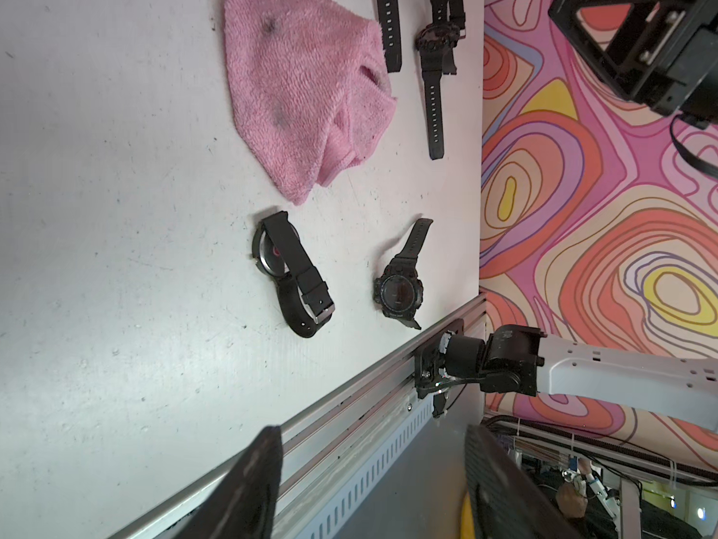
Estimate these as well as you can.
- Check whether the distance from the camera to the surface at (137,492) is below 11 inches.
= Yes
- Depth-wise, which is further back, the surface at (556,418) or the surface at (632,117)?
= surface at (556,418)
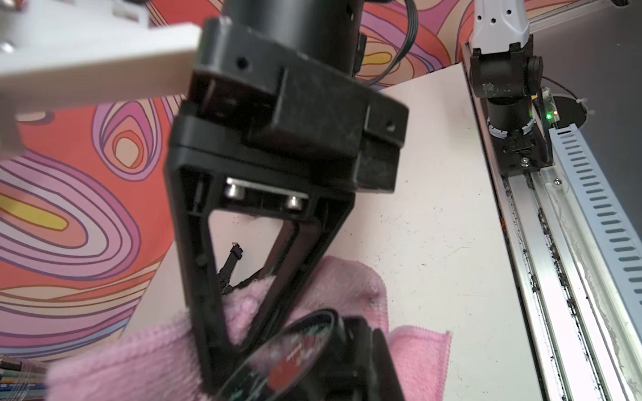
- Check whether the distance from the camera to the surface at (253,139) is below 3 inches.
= No
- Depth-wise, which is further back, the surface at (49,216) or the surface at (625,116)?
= surface at (49,216)
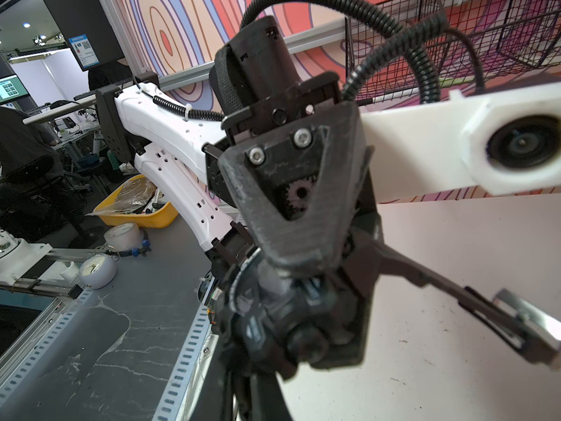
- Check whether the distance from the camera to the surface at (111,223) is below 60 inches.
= Yes
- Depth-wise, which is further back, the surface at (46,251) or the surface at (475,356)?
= surface at (46,251)
